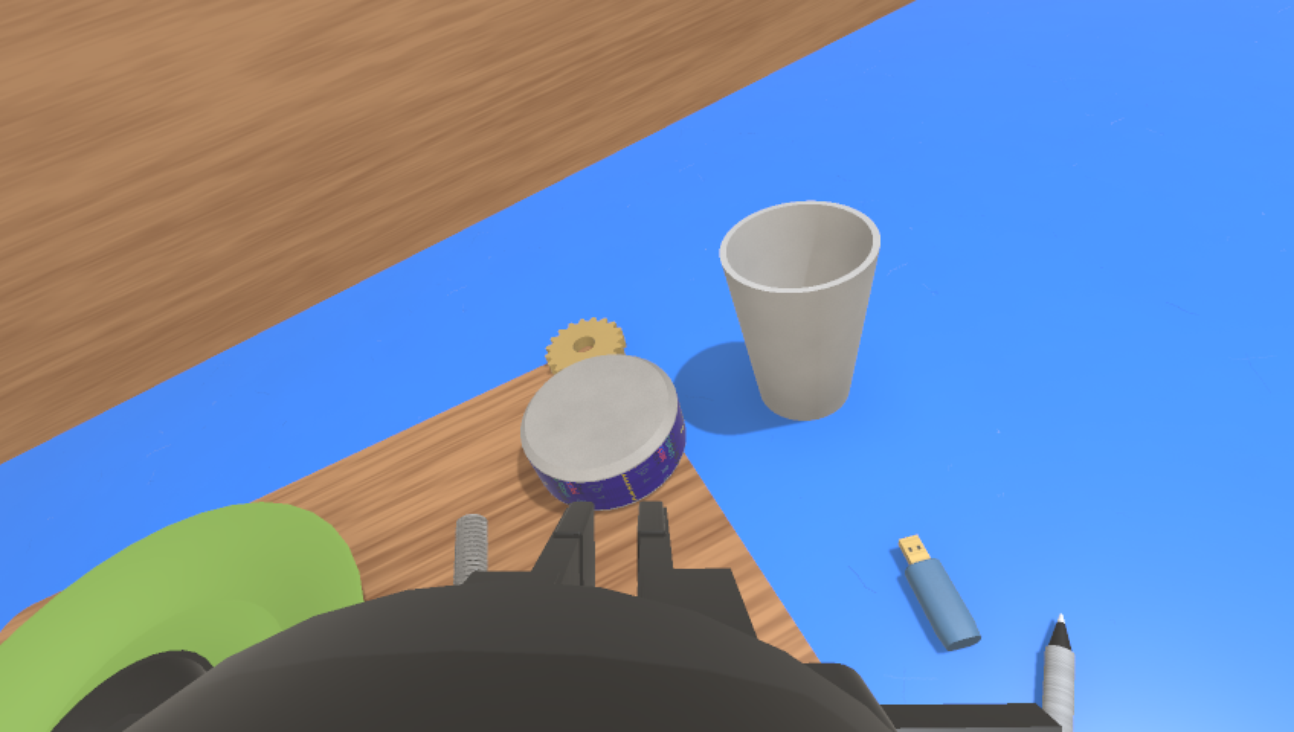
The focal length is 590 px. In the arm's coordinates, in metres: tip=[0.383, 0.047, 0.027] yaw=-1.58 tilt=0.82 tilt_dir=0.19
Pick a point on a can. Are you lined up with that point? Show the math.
Can: at (605, 430)
Where the gripper would land if lowered straight down: (683, 670)
Offset right in the image ≈ -0.029 m
Offset up in the image ≈ 0.103 m
Image right, in the arm's axes = (cos(yaw), sin(yaw)) = (cos(-1.58), sin(-1.58)) = (-0.009, -1.000)
Image up, in the arm's axes = (-sin(yaw), cos(yaw)) = (1.000, -0.009)
Move = offset right × image right + offset up × image up = -0.029 × (-0.009, -1.000) + 0.103 × (1.000, -0.009) = (0.103, 0.028) m
Goal = tip + move = (0.383, 0.047) + (0.103, 0.028) = (0.486, 0.075) m
Length of the move = √(0.103² + 0.028²) = 0.107 m
Lined up (within 0.02 m)? 0.107 ≥ 0.02, so no
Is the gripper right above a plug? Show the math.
Plug: at (939, 597)
Where the gripper would land if lowered straight down: (683, 670)
Offset right in the image ≈ 0.103 m
Offset up in the image ≈ 0.016 m
Image right, in the arm's axes = (cos(yaw), sin(yaw)) = (cos(-1.58), sin(-1.58)) = (-0.009, -1.000)
Image up, in the arm's axes = (-sin(yaw), cos(yaw)) = (1.000, -0.009)
Move = offset right × image right + offset up × image up = 0.103 × (-0.009, -1.000) + 0.016 × (1.000, -0.009) = (0.015, -0.103) m
Goal = tip + move = (0.383, 0.047) + (0.015, -0.103) = (0.398, -0.056) m
Length of the move = √(0.015² + (-0.103)²) = 0.104 m
Lined up (within 0.02 m)? 0.104 ≥ 0.02, so no
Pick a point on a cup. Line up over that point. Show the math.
Cup: at (809, 321)
Where the gripper would land if lowered straight down: (683, 670)
Offset right in the image ≈ 0.074 m
Offset up in the image ≈ 0.111 m
Image right, in the arm's axes = (cos(yaw), sin(yaw)) = (cos(-1.58), sin(-1.58)) = (-0.009, -1.000)
Image up, in the arm's axes = (-sin(yaw), cos(yaw)) = (1.000, -0.009)
Move = offset right × image right + offset up × image up = 0.074 × (-0.009, -1.000) + 0.111 × (1.000, -0.009) = (0.110, -0.075) m
Goal = tip + move = (0.383, 0.047) + (0.110, -0.075) = (0.493, -0.028) m
Length of the move = √(0.110² + (-0.075)²) = 0.133 m
Lined up to begin with (within 0.02 m)? 0.133 ≥ 0.02, so no
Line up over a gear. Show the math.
Gear: at (582, 337)
Where the gripper would land if lowered straight down: (683, 670)
Offset right in the image ≈ -0.057 m
Offset up in the image ≈ 0.206 m
Image right, in the arm's axes = (cos(yaw), sin(yaw)) = (cos(-1.58), sin(-1.58)) = (-0.009, -1.000)
Image up, in the arm's axes = (-sin(yaw), cos(yaw)) = (1.000, -0.009)
Move = offset right × image right + offset up × image up = -0.057 × (-0.009, -1.000) + 0.206 × (1.000, -0.009) = (0.207, 0.055) m
Goal = tip + move = (0.383, 0.047) + (0.207, 0.055) = (0.590, 0.102) m
Length of the move = √(0.207² + 0.055²) = 0.214 m
Lined up to begin with (within 0.02 m)? 0.214 ≥ 0.02, so no
